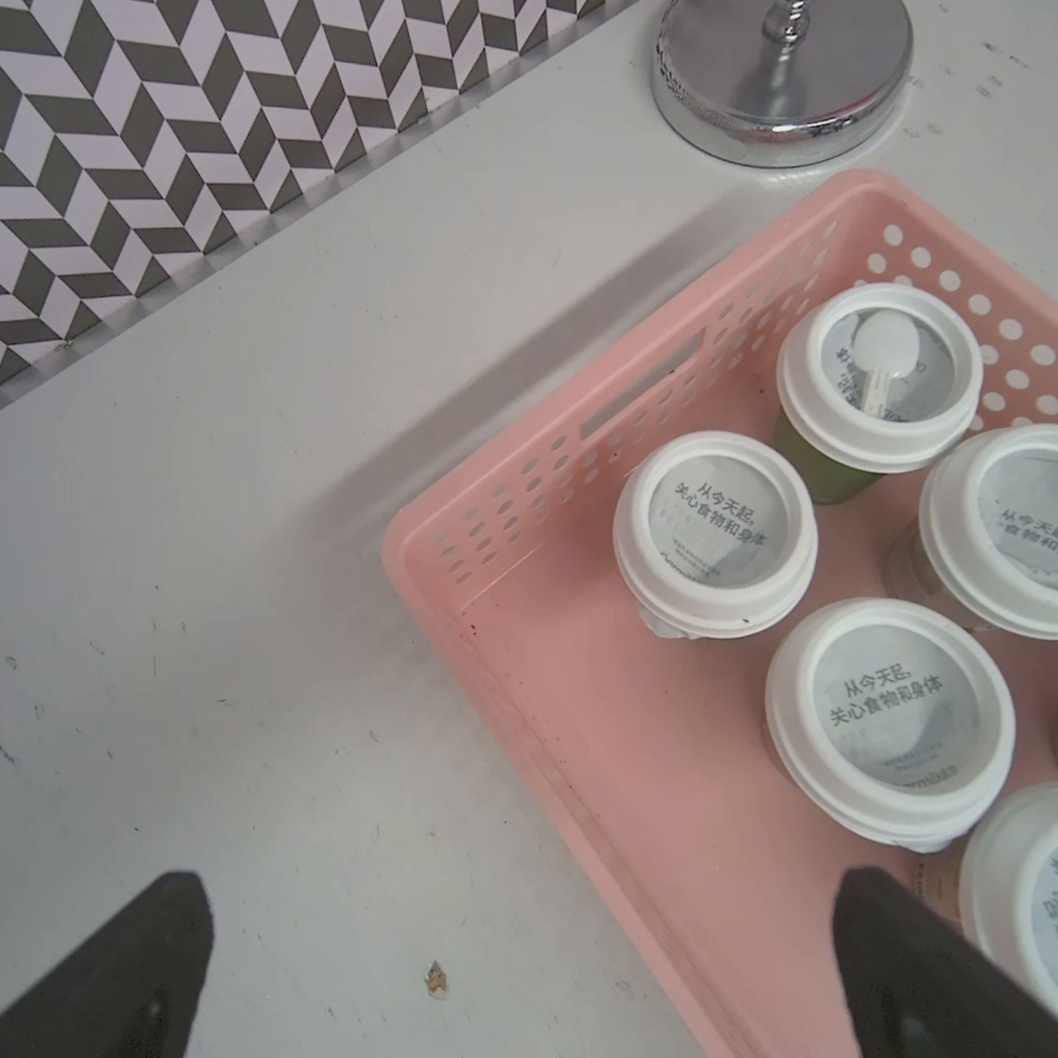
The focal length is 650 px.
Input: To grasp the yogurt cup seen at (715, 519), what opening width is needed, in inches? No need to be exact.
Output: 3 in.
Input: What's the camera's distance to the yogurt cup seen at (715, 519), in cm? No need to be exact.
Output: 24 cm.
